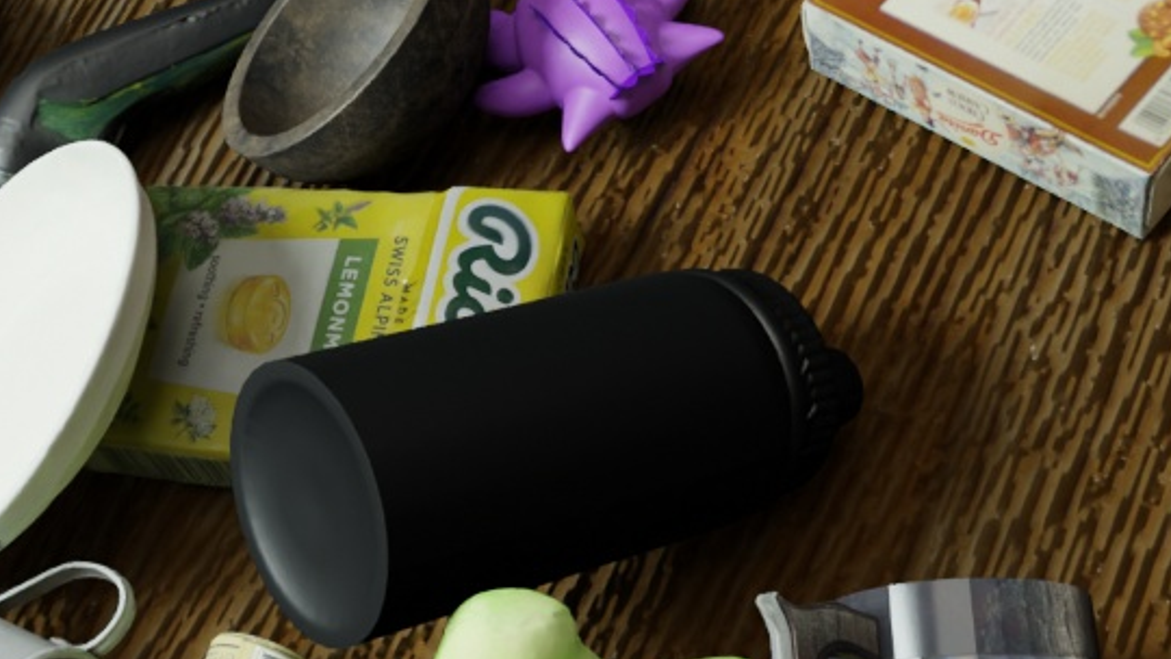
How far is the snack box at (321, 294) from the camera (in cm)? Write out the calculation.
Edge pixels: (153, 288), (567, 285)
True span across the view ≈ 15.2 cm
Span in pixels = √((567 - 153)² + (288 - 285)²) = 414 px
Focal length ≈ 1990 px
Depth = focal length × true span / span in pixels = 1990 × 15.2 / 414 = 73.1 cm
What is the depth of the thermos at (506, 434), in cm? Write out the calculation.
Edge pixels: (250, 554), (854, 362)
True span across the view ≈ 19.9 cm
Span in pixels = √((854 - 250)² + (554 - 362)²) = 634 px
Depth = focal length × true span / span in pixels = 1990 × 19.9 / 634 = 62.5 cm
